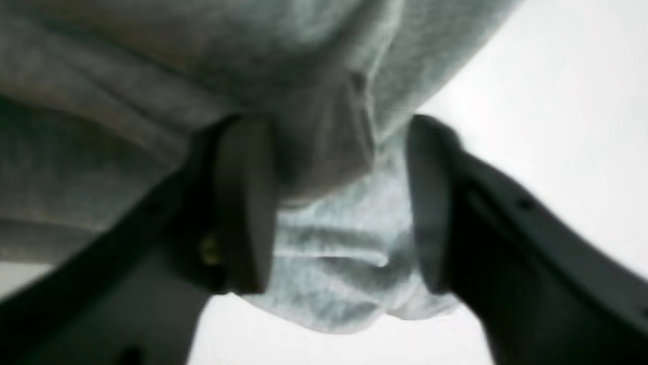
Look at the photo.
Question: How distant is the surface at (95,111) from the surface at (250,76)? (Unit: inches)
Answer: I'd say 1.6 in.

Question: Taking depth into account, what's the distance between the surface at (211,326) and the surface at (596,110)? (Unit: inches)
Answer: ~8.6 in

Question: How far back from the lens is the surface at (197,13)? (Unit: inches)
Answer: 4.3 in or so.

Question: How far away from the viewer does the surface at (250,76) sit? (Unit: inches)
Answer: I'd estimate 4.6 in.

Question: Along the viewing direction, how far away is the surface at (478,117)? (Unit: inches)
Answer: About 7.5 in from the camera.

Question: Along the viewing direction, how far away is the surface at (596,110)? (Unit: inches)
Answer: About 8.3 in.

